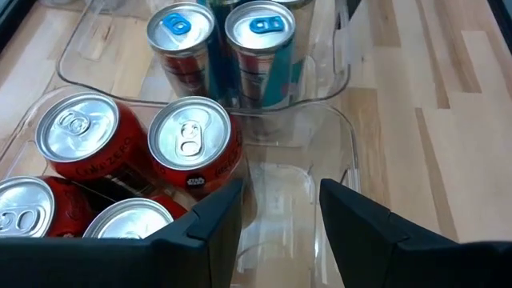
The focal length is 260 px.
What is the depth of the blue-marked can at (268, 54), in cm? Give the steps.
Real size ≈ 4.8 cm
Endpoints: (231, 54), (292, 54)
Size in pixels = 292 - 231 = 61 px
Distance from the camera = focal length * real size / size in pixels = 260 * 4.8 / 61 = 20.5 cm
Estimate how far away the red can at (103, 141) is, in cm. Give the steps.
Real size ≈ 6.1 cm
Endpoints: (83, 184), (122, 103)
Size in pixels = sqrt((122 - 83)^2 + (184 - 103)^2) = 90 px
Distance from the camera = focal length * real size / size in pixels = 260 * 6.1 / 90 = 17.6 cm
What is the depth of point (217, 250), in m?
0.07
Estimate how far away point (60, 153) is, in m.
0.16
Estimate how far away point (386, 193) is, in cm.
27.2
